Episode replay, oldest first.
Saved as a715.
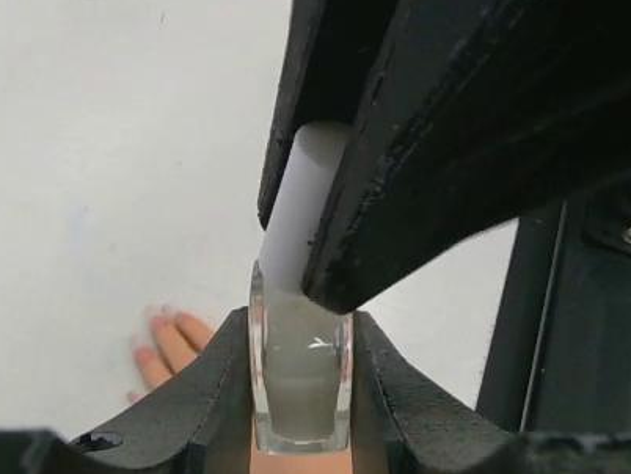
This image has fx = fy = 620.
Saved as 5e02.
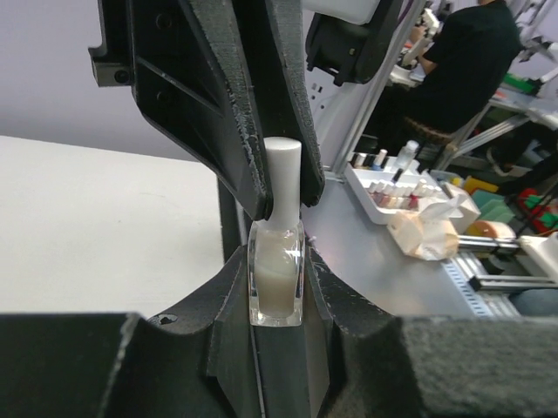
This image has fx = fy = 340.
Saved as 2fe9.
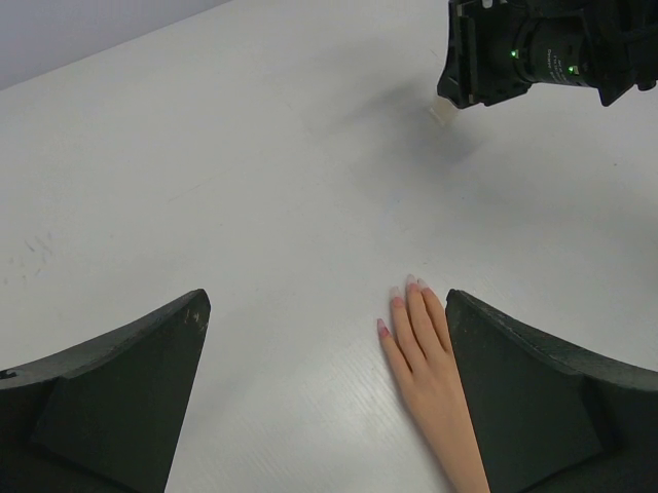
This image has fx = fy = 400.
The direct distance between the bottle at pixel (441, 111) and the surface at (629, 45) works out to 0.268 m.
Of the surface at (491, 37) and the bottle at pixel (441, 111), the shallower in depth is the surface at (491, 37).
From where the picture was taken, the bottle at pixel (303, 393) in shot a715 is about 0.123 m away.
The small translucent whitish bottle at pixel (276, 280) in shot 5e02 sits 0.120 m from the camera.
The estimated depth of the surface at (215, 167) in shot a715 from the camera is 0.471 m.
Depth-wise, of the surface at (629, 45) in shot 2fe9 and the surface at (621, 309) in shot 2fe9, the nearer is the surface at (629, 45) in shot 2fe9.
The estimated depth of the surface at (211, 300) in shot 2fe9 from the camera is 0.395 m.
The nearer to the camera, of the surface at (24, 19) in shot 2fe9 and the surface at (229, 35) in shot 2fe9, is the surface at (24, 19) in shot 2fe9.
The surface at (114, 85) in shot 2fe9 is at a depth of 0.499 m.
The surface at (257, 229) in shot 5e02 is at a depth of 0.122 m.
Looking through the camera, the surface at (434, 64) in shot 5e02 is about 1.828 m away.
